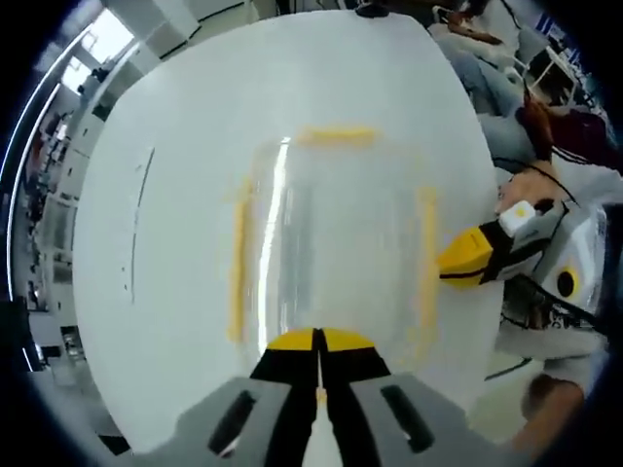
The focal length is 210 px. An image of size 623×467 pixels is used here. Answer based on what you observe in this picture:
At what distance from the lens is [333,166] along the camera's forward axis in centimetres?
22.1

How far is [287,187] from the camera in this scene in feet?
0.741

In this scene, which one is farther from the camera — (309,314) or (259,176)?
(259,176)

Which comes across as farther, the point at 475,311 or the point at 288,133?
the point at 288,133

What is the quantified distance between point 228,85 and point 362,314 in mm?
414

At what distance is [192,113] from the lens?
278 millimetres

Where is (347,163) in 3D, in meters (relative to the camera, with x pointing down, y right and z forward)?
(-0.077, 0.034, 0.219)

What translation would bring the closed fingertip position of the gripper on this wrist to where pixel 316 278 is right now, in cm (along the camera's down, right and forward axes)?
(-0.4, 0.3, 8.2)

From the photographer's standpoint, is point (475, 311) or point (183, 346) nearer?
point (475, 311)

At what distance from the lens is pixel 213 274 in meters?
0.225

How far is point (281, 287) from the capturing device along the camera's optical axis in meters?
0.211

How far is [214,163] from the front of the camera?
0.248 metres

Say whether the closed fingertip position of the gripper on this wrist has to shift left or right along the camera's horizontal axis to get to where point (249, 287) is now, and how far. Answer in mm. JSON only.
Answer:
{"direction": "left", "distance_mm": 72}

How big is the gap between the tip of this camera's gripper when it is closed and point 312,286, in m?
0.082

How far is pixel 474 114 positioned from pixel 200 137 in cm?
43.1

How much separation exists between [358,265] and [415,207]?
3.40 inches

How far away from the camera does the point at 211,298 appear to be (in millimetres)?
221

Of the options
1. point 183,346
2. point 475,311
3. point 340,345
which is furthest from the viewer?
point 183,346

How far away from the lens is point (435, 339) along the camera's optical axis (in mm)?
176

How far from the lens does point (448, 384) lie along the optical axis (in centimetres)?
16.0

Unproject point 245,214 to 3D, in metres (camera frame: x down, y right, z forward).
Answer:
(-0.021, -0.082, 0.229)

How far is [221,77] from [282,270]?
1.255 feet

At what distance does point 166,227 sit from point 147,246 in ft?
0.201

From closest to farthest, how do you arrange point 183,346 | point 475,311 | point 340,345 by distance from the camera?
point 340,345 → point 475,311 → point 183,346

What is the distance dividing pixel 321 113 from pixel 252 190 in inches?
5.22

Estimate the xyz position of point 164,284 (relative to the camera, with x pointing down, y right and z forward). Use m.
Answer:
(0.076, -0.223, 0.236)

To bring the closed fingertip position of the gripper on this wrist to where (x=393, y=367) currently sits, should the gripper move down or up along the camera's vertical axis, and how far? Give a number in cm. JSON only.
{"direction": "down", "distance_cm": 9.6}
